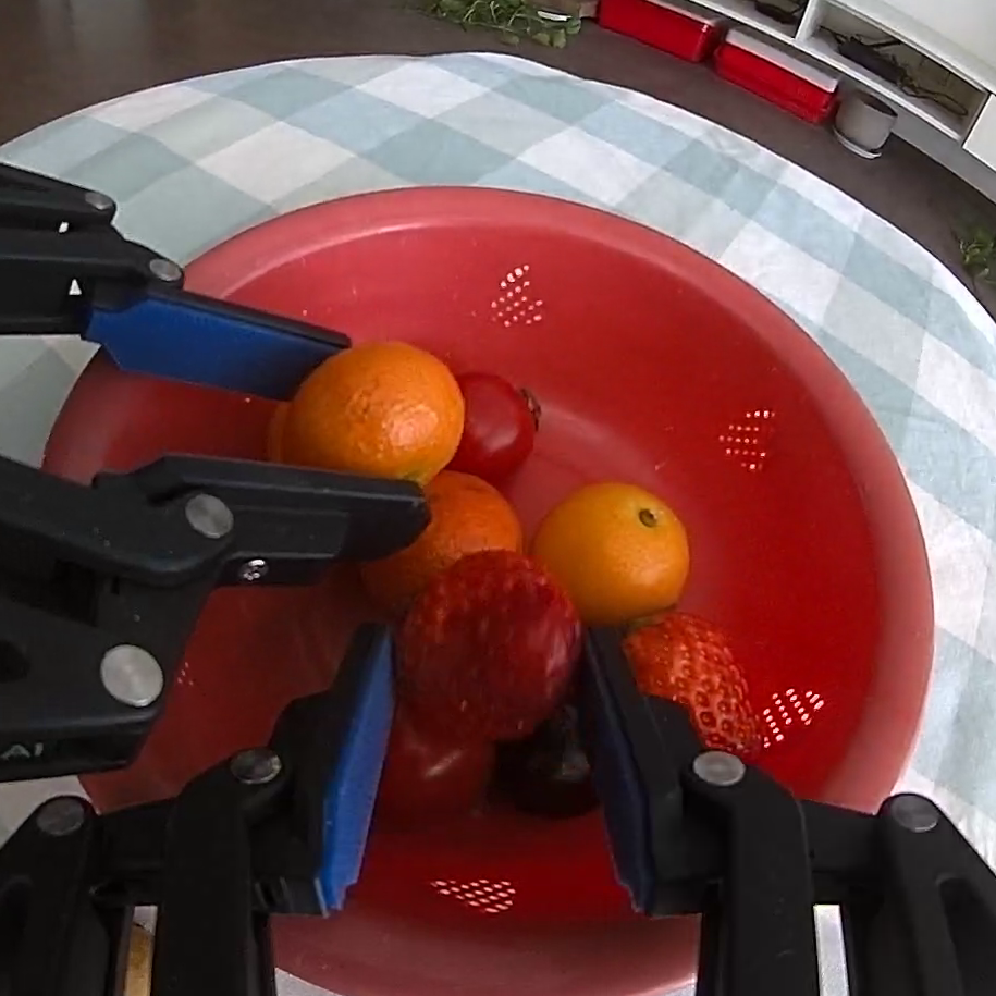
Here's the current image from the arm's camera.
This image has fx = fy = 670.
**Question:** Measured from the camera's view, what's the offset of the red bowl @ (672,380) from the dark fruit @ (544,773) in left/right, up/down and forward/back?
a. right: 43 mm, down: 91 mm, forward: 59 mm
b. left: 43 mm, up: 91 mm, forward: 59 mm
c. left: 43 mm, down: 91 mm, forward: 59 mm
d. right: 43 mm, up: 91 mm, forward: 59 mm
**Answer:** d.

**Question:** Express, in the camera's frame, the shift needed to bring the dark fruit @ (544,773) to the location of the red fruit @ (490,640): left/right, up/down, forward/back.
a. left: 12 mm, down: 37 mm, back: 27 mm
b. left: 12 mm, up: 37 mm, back: 27 mm
**Answer:** b.

**Question:** Is the red fruit @ (490,640) too wide to fit between gripper fingers that open to 10 mm?
a. Yes
b. No
**Answer:** a.

